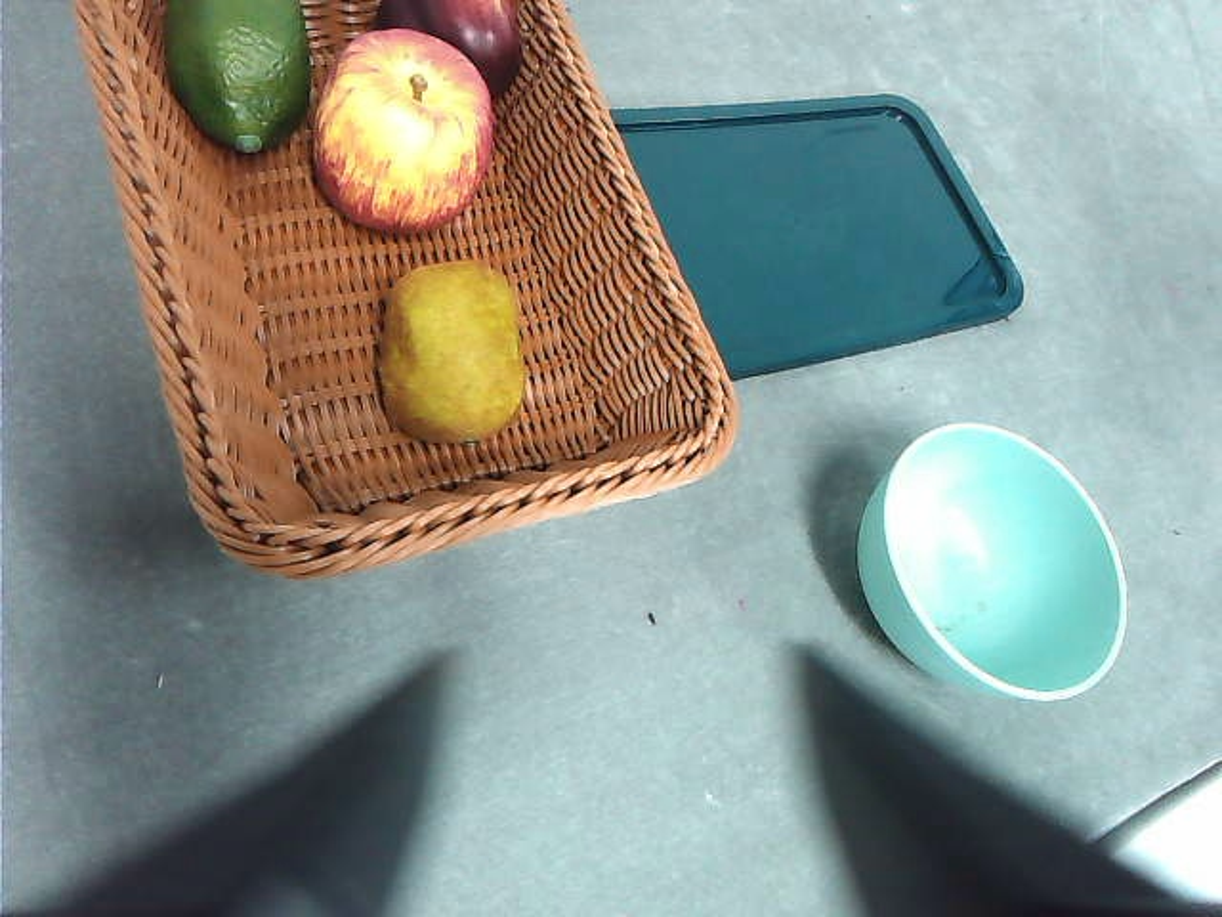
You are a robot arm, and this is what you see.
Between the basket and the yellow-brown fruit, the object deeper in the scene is the yellow-brown fruit.
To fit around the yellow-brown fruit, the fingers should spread 5.2 centimetres.
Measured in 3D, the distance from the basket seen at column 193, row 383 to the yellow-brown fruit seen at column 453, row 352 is 8.5 centimetres.
